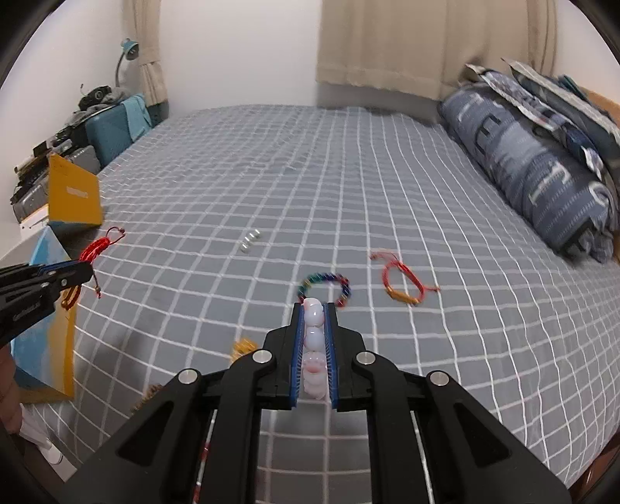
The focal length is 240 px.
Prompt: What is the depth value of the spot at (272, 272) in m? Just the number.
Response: 0.317

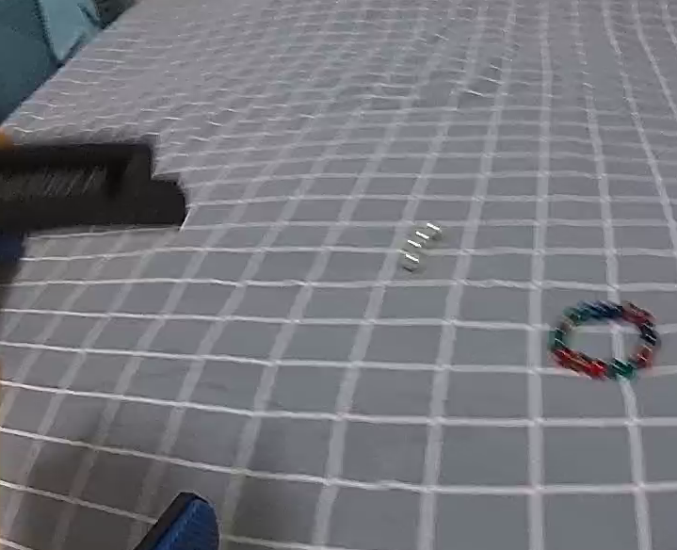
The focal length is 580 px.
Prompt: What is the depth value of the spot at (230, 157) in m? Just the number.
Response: 0.595

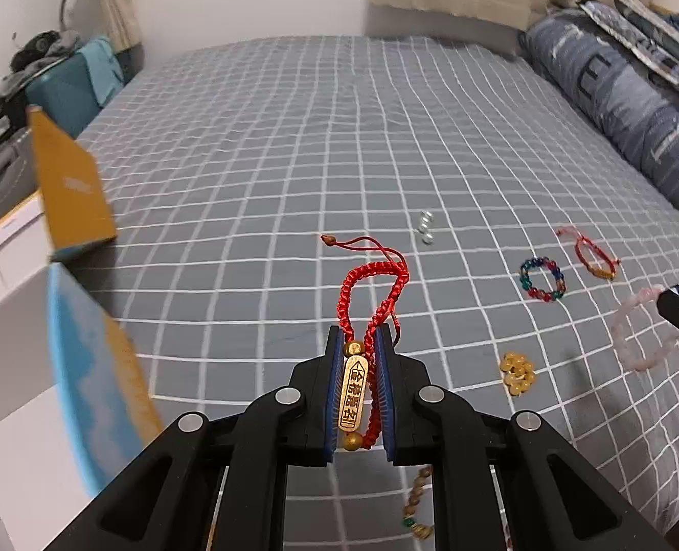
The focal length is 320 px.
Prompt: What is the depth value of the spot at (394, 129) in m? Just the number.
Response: 0.519

